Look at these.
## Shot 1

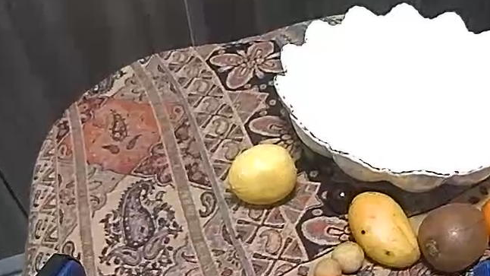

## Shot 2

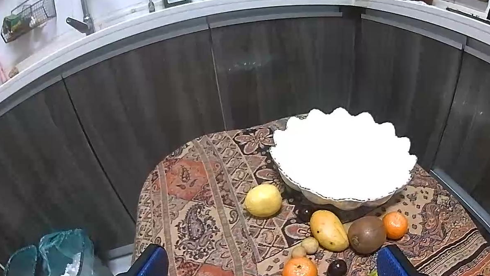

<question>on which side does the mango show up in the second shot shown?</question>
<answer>right</answer>
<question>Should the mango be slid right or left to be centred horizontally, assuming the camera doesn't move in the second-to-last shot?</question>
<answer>left</answer>
